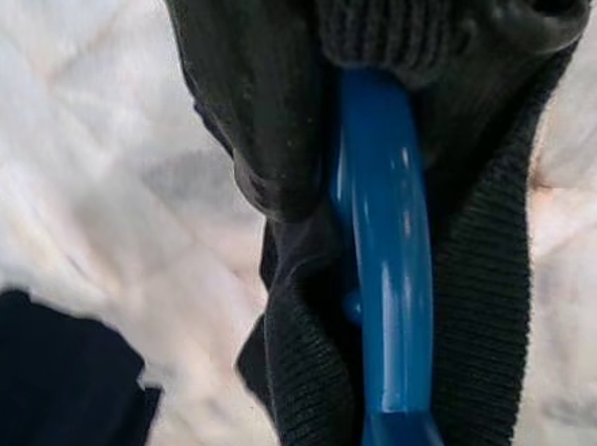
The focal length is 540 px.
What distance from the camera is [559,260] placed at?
2.794 feet

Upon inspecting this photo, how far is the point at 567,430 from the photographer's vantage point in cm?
102.1

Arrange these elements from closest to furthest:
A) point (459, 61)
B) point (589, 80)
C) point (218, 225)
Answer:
1. point (459, 61)
2. point (589, 80)
3. point (218, 225)

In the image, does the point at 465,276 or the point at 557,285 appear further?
the point at 557,285

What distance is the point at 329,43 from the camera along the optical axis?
0.06 metres

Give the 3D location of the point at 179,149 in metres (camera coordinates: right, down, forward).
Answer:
(-0.177, -0.110, 0.822)

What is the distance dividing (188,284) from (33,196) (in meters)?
0.28

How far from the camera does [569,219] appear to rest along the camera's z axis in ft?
2.69

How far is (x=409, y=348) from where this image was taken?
0.08m

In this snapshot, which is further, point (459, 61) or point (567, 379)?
point (567, 379)

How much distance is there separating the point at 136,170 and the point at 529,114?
820 mm

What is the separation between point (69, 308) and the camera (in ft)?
3.17

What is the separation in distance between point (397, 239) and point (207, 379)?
1006mm

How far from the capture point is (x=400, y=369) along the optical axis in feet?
0.25

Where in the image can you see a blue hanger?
(385, 316)

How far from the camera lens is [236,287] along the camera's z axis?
0.92 m

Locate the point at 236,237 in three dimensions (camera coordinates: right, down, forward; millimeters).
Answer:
(-99, 24, 880)

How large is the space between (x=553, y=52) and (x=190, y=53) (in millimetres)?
46
